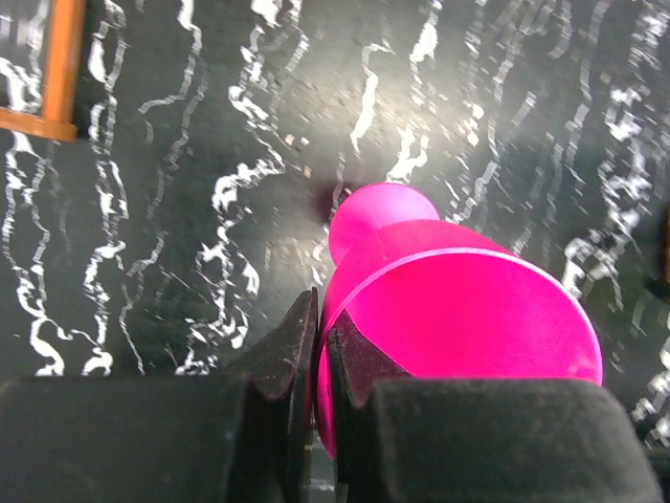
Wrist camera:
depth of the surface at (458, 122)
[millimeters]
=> roughly 331 mm
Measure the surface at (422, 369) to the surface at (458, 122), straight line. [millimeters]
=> roughly 237 mm
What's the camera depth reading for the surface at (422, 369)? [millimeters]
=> roughly 163 mm
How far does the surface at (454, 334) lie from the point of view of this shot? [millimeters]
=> roughly 164 mm
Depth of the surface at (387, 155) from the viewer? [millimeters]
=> roughly 332 mm
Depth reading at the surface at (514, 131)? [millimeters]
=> roughly 339 mm
